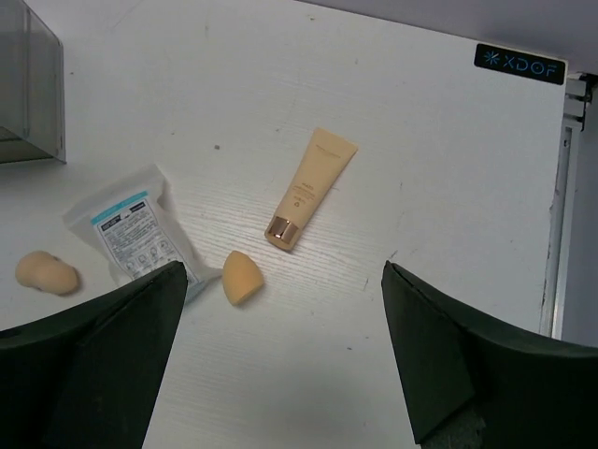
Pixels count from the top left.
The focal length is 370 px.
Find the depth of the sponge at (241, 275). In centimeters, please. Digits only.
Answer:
36.3
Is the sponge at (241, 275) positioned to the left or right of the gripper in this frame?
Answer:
left
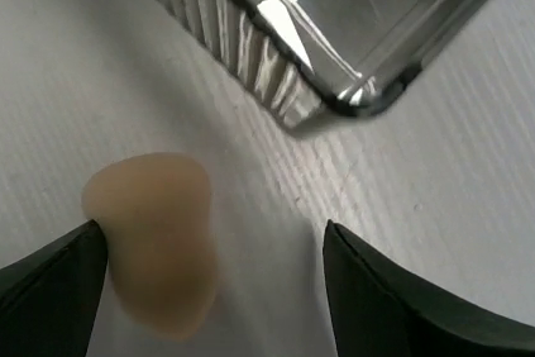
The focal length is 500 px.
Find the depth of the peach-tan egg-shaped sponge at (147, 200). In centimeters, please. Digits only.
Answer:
15.8
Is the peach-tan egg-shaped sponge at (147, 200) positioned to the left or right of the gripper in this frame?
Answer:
left
